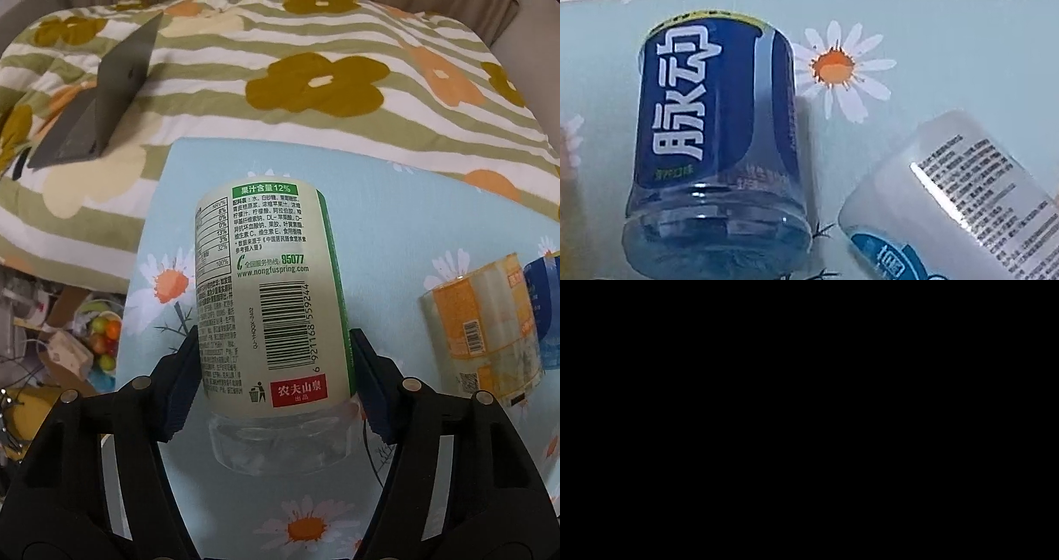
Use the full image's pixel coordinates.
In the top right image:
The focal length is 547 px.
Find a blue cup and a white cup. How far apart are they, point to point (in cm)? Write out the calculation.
Blue cup: pixel (716, 163), depth ≈ 16.4 cm
White cup: pixel (969, 238), depth ≈ 16.0 cm
Difference across the image ≈ 8.0 cm
Depth difference = 16.4 - 16.0 = 0.4 cm
Distance = sqrt(difference across the image^2 + depth difference^2) = sqrt(8.0^2 + 0.4^2) = 8.0 cm
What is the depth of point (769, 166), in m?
0.174
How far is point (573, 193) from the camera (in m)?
0.219
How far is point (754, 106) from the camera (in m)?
0.180
